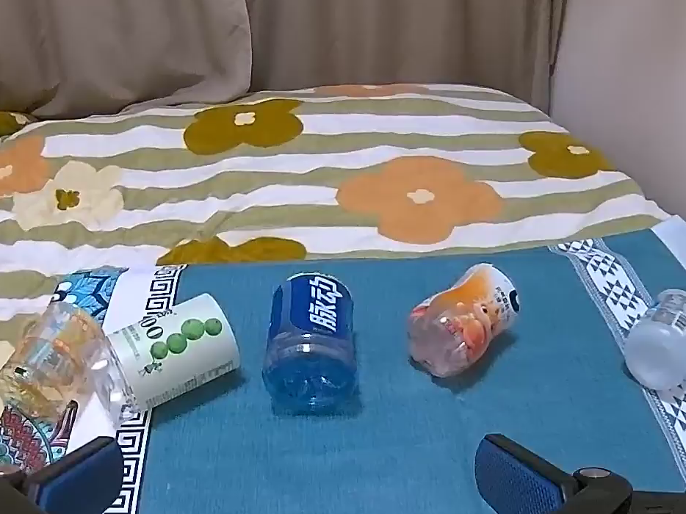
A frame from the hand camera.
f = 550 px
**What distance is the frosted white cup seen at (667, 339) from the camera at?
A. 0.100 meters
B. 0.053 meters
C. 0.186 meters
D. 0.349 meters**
D

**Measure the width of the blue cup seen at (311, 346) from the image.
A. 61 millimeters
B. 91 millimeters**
A

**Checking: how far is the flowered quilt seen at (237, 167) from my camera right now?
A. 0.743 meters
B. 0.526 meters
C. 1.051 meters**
C

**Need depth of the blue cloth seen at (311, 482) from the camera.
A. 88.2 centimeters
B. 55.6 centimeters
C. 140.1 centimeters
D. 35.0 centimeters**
D

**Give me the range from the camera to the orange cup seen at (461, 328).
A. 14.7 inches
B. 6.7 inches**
A

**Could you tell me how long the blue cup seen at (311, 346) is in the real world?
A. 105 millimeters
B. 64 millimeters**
A

